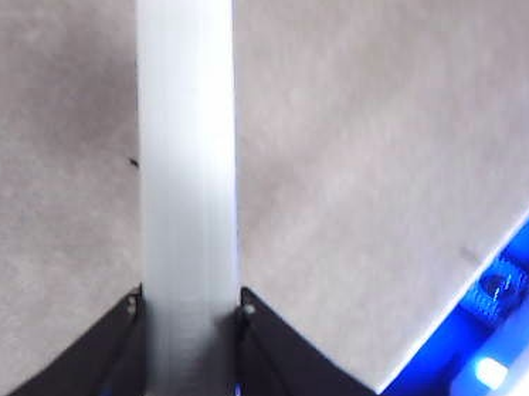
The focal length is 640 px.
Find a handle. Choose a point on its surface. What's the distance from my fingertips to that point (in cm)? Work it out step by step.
Where the fingertips would meet: pixel (190, 310), depth ≈ 13.3 cm
Handle: pixel (185, 94), depth ≈ 11.2 cm
Forward = object depth - fingertip depth = 11.2 - 13.3 = -2.1 cm
Right of the fingertips ≈ -0.1 cm
Down from the fingertips ≈ -4.2 cm
Straight-line distance = √(forward² + right² + down²) = √((-2.1)² + (-0.1)² + (-4.2)²) = 4.7 cm
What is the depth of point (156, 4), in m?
0.11
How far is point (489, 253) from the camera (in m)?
0.28
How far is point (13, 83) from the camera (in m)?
0.33
